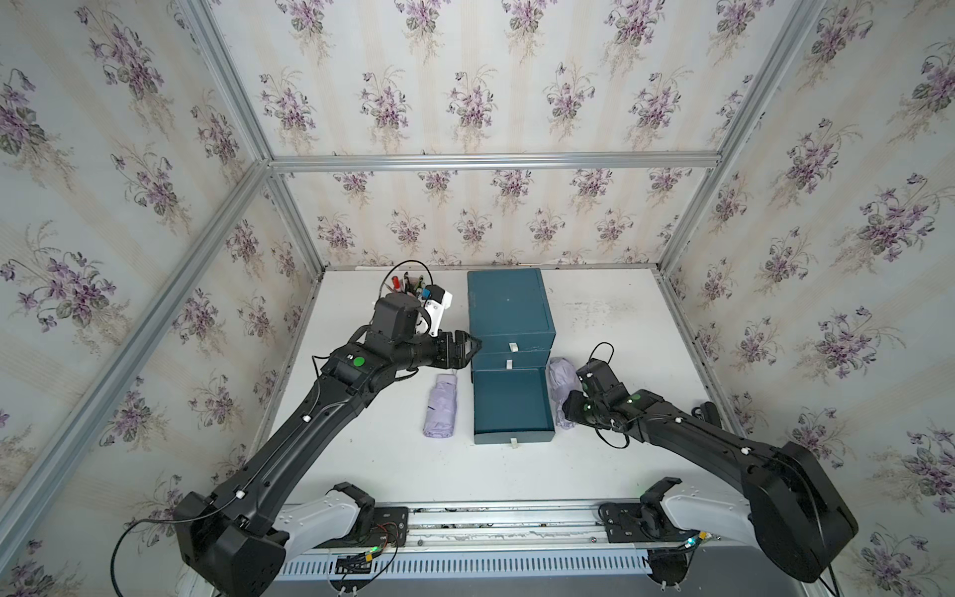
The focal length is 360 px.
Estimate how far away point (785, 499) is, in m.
0.416
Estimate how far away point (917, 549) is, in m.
0.587
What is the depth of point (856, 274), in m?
0.685
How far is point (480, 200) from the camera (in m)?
1.091
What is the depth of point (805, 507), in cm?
44.0
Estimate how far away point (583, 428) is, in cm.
88.4
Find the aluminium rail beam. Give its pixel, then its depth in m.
(541, 527), 0.761 m
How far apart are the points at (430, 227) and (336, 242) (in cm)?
31.6
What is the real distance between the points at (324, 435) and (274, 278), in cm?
66.8
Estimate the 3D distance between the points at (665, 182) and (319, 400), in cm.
105.3
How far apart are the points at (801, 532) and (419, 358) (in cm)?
52.7
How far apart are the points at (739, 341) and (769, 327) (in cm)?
9.6
